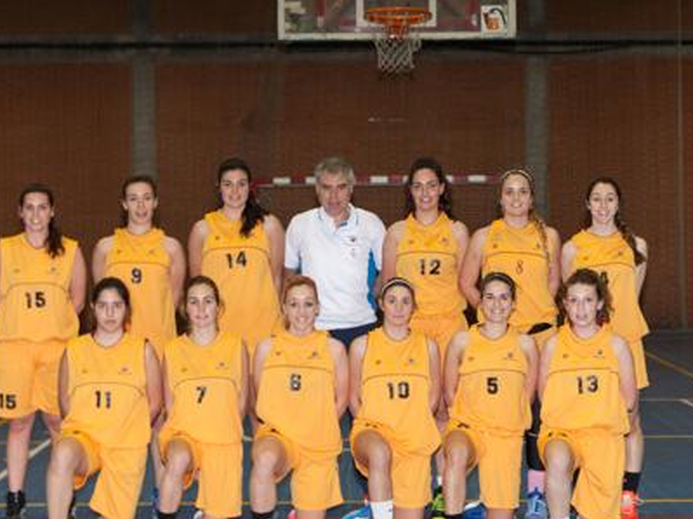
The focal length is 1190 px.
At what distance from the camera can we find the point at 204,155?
1543 centimetres

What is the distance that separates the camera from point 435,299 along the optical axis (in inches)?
229

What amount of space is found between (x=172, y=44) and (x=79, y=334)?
10.1 m

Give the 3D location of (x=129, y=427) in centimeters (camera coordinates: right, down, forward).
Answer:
(-93, 72, 512)

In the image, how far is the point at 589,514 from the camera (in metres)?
5.07

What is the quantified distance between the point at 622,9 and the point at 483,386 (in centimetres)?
1115

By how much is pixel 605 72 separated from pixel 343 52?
3384mm

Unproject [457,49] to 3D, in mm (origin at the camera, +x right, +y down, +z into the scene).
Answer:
(1421, -2686, 15258)

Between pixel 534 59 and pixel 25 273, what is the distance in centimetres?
1071

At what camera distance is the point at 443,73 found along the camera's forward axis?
15.3 m

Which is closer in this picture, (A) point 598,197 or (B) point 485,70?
(A) point 598,197

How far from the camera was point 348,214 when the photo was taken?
19.2ft

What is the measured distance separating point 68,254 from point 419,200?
67.2 inches

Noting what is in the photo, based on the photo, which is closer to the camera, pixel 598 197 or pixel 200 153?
pixel 598 197

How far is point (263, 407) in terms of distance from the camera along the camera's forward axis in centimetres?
518

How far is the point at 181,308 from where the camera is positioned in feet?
17.4

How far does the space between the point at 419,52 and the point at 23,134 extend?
518 cm

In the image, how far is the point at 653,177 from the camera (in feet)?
50.3

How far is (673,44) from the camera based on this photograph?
15257 millimetres

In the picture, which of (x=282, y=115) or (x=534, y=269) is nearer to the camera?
(x=534, y=269)

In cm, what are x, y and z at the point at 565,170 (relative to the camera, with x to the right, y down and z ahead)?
(282, -114, 1533)
